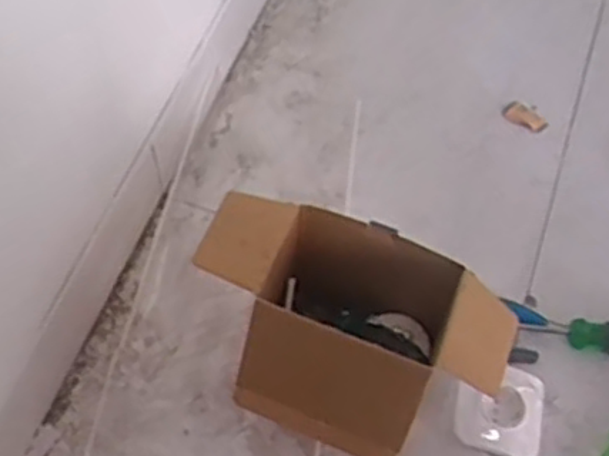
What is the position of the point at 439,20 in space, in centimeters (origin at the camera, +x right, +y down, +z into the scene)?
(16.3, -24.9, 101.8)

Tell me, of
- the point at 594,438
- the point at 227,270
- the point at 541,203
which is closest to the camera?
the point at 227,270

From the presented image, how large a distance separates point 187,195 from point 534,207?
1.209 feet

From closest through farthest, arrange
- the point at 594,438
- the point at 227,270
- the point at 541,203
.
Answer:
1. the point at 227,270
2. the point at 594,438
3. the point at 541,203

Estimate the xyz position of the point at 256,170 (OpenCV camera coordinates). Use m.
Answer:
(-0.052, -0.062, 0.908)

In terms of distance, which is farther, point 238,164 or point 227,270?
point 238,164

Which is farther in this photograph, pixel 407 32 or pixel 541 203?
pixel 407 32

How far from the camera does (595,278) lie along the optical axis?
2.764ft

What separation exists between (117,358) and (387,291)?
0.854 feet

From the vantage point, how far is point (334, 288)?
0.763 metres

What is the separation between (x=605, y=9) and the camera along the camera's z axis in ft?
3.434

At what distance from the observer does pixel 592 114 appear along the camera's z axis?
0.977 meters

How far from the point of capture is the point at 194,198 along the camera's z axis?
89.1cm

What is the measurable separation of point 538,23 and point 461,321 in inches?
19.55

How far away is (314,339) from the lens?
0.656m

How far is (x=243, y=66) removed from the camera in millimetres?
992

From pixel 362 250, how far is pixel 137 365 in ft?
0.798

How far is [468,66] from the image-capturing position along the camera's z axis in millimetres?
981

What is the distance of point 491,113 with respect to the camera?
953 millimetres

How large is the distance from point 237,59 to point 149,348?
0.376 m

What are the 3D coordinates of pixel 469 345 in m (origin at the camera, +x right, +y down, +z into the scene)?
(0.126, 0.090, 0.642)

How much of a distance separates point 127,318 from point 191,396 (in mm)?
101

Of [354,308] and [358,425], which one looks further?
[354,308]
